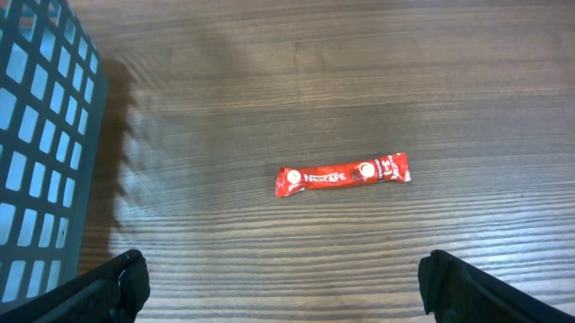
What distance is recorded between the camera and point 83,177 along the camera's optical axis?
29.7 centimetres

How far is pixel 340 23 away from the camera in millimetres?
407

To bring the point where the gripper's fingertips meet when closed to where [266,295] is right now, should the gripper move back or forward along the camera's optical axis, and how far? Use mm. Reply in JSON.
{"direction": "forward", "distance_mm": 200}

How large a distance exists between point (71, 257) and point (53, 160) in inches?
3.96

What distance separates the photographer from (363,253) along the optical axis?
311 millimetres

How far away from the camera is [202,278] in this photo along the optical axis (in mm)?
298

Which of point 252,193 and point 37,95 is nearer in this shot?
point 37,95

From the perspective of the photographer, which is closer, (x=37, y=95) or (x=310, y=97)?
(x=37, y=95)

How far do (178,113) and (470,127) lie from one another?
14.25 inches

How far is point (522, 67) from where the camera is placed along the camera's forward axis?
39.4 cm

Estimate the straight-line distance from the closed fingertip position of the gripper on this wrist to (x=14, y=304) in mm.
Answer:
222

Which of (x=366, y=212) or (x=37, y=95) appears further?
(x=366, y=212)

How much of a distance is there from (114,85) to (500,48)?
20.50 inches

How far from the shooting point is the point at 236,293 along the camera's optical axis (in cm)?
29.5

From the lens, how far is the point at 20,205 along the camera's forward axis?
7.97 inches

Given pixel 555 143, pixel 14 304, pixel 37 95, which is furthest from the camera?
pixel 555 143

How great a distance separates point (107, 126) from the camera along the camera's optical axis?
0.346 meters

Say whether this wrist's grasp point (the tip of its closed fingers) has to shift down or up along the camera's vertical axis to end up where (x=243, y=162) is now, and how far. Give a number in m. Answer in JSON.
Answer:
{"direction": "up", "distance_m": 0.034}

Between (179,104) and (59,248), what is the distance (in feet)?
0.632

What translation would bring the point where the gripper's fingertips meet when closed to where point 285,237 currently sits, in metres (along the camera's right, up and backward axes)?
(-0.002, -0.046, -0.218)

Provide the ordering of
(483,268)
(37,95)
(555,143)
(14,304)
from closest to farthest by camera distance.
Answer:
(14,304) → (37,95) → (483,268) → (555,143)

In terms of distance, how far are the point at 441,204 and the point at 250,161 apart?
22.4cm

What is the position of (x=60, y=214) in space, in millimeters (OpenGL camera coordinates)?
(-199, -46, -252)

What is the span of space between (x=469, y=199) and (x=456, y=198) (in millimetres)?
15

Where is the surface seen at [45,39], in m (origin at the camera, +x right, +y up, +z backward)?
(-0.197, 0.100, -0.234)

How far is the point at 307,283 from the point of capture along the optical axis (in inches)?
11.80

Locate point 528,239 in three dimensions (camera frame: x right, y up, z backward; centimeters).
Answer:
(26.8, -8.5, -32.1)
